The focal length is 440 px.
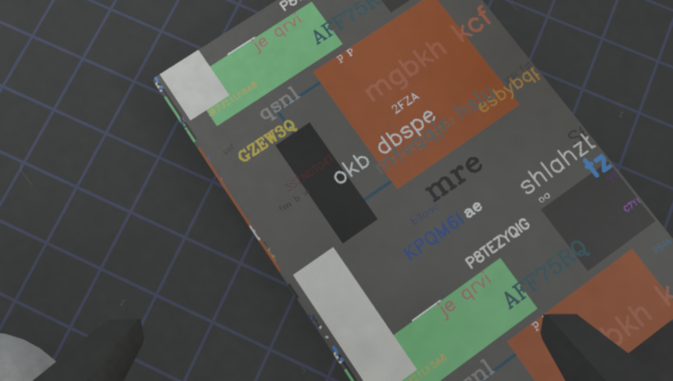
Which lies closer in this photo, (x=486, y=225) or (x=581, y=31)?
(x=486, y=225)

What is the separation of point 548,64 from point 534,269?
0.091 metres

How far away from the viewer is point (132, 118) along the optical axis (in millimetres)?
187

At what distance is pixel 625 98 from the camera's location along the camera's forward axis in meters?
0.188

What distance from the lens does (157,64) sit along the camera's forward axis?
19.1 centimetres

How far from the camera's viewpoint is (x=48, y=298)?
0.580ft

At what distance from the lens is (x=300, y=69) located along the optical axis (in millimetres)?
169

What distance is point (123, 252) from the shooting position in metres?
0.179

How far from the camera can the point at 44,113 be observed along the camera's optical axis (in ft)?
0.616

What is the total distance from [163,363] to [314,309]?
0.067 m

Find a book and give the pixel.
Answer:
[421,187]

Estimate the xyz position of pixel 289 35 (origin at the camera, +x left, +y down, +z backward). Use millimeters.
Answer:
(18, -60, -171)

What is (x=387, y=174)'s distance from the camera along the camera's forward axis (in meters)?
0.163

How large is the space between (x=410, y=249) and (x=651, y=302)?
86mm

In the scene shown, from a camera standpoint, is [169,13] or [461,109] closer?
[461,109]

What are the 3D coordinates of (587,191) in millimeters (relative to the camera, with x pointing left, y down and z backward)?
(-91, 0, -162)

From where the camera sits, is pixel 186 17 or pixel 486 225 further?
pixel 186 17

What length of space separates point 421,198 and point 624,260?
0.075m
